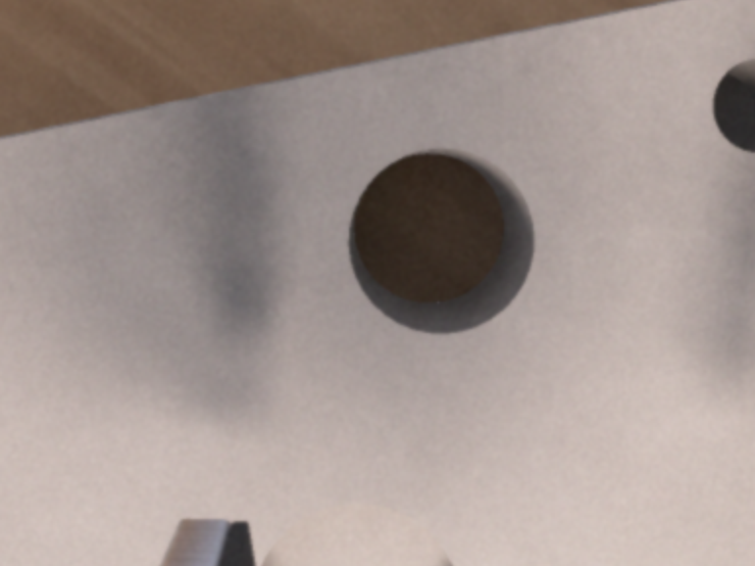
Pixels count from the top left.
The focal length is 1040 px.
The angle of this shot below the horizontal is 84 degrees.
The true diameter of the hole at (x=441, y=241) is 3.1 centimetres.
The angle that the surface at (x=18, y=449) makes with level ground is 0 degrees.
